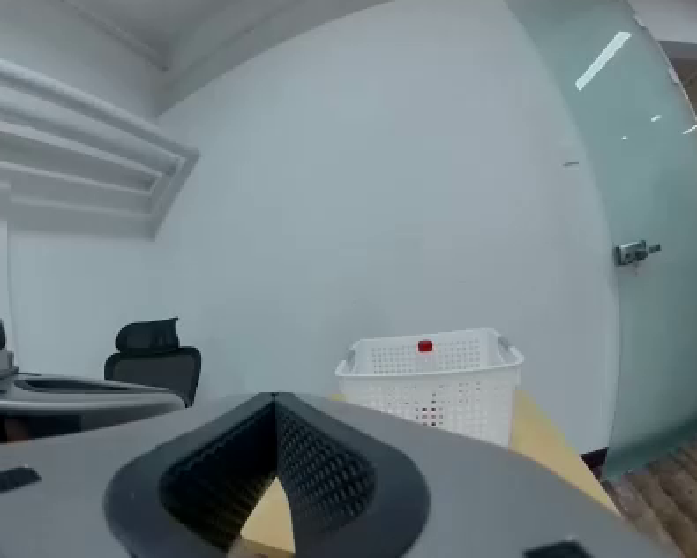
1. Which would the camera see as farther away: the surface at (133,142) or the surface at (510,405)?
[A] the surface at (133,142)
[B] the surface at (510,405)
A
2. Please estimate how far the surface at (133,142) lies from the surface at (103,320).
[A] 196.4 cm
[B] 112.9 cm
B
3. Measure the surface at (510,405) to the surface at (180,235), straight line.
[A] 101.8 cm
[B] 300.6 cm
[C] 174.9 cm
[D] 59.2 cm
C
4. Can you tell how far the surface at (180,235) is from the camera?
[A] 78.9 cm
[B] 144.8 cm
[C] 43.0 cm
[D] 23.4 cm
B
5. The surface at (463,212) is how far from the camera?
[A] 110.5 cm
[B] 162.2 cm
A
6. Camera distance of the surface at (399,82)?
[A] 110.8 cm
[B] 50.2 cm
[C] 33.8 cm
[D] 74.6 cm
A
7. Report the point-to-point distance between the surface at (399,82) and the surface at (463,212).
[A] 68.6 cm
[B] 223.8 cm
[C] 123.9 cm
A
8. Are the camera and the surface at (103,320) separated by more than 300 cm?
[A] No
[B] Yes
A
